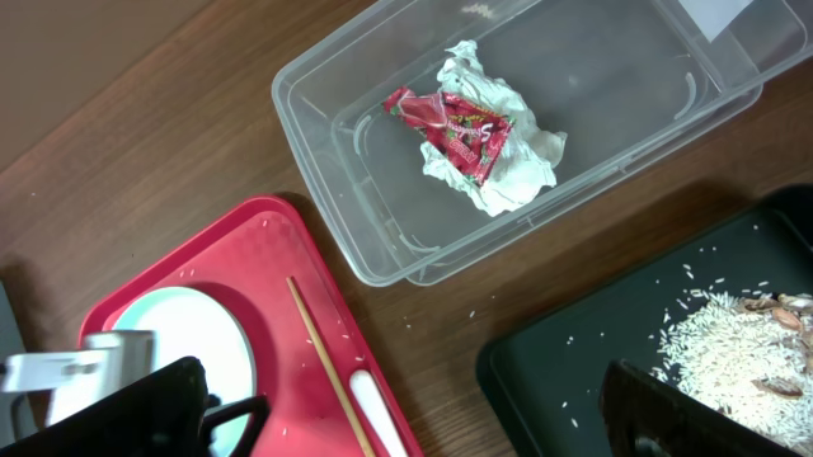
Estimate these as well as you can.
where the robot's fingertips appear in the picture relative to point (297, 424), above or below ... Above
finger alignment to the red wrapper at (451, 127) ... Right: 0.038 m and up: 0.006 m
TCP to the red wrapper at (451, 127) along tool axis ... 0.270 m
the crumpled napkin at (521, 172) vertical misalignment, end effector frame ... Down: 0.021 m
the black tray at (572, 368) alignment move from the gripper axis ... Right: 0.134 m and down: 0.167 m
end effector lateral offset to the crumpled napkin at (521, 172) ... Right: 0.090 m
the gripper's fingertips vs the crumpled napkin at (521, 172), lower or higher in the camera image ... Lower
